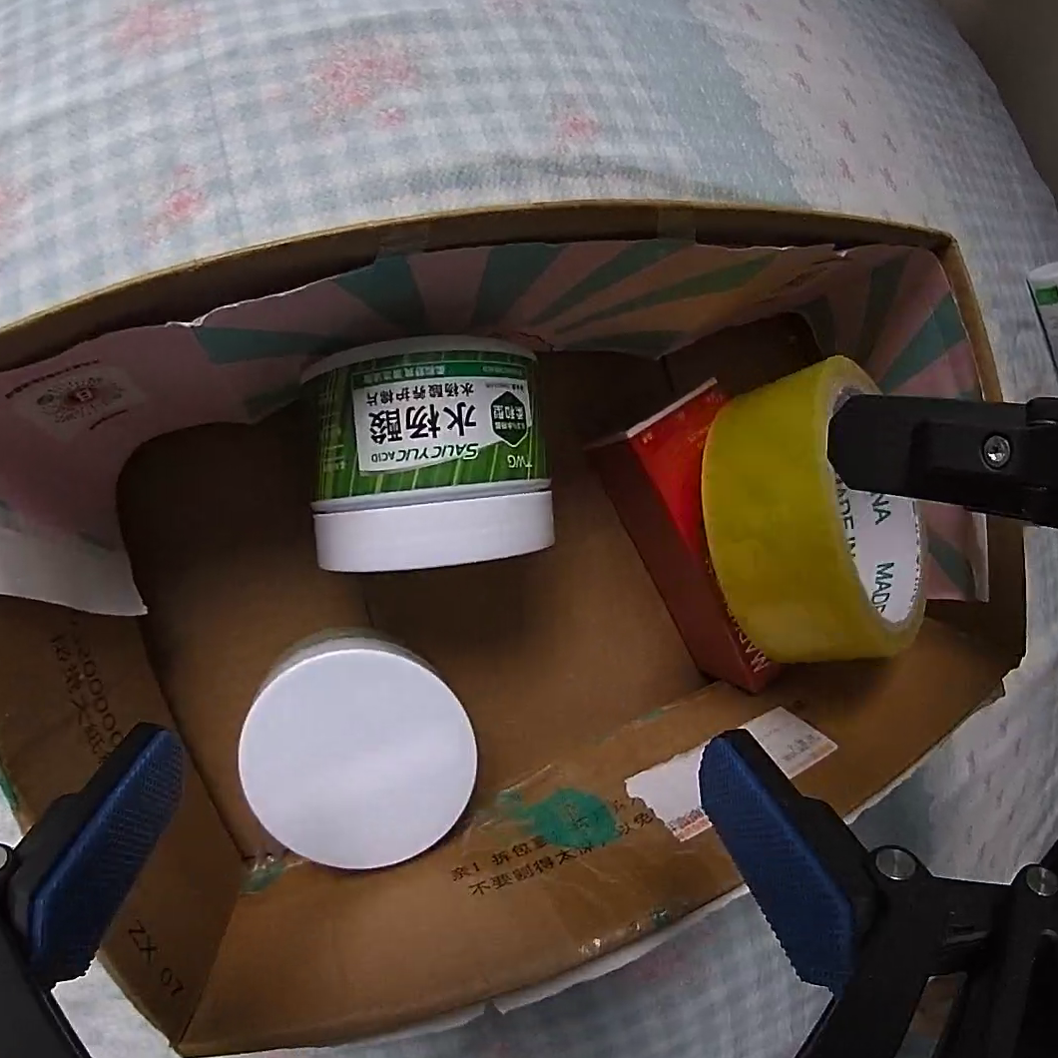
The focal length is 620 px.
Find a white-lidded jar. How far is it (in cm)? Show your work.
Position in the image: (430, 443)
Edge pixels: (414, 339), (438, 566)
Size in pixels = sqrt((438 - 414)**2 + (566 - 339)**2) = 228 px
Physical size ~ 5.5 cm
Distance = focal length * physical size / size in pixels = 620 * 5.5 / 228 = 15.0 cm
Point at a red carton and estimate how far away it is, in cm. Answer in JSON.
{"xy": [652, 475], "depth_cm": 18.4}
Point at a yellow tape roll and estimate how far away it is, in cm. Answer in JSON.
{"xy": [818, 565], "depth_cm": 15.0}
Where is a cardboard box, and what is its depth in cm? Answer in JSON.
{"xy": [569, 664], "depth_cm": 21.9}
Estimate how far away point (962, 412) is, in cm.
7.6
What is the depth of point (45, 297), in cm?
17.9
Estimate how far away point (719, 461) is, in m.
0.178
